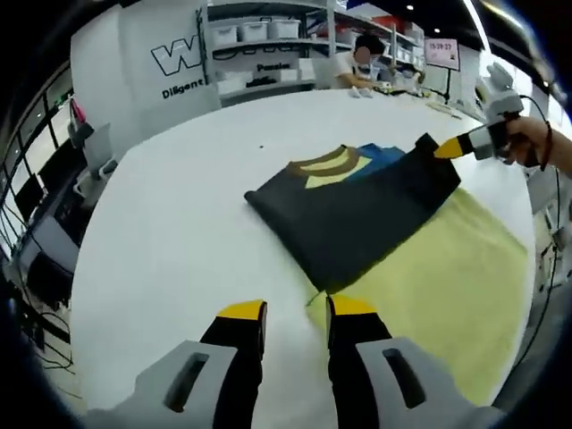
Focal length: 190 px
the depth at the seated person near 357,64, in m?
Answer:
1.035 metres.
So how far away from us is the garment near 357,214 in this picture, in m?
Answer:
0.215 metres.
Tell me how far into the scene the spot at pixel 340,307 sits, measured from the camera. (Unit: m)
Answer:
0.090 metres.
